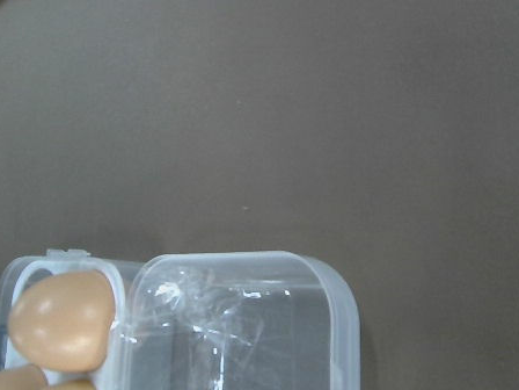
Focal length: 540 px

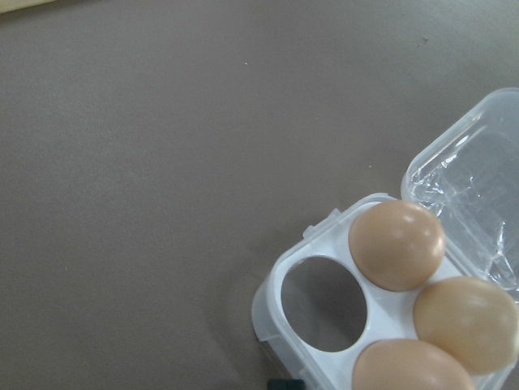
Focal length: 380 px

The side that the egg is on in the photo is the right.
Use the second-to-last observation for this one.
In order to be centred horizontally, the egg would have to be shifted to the right.
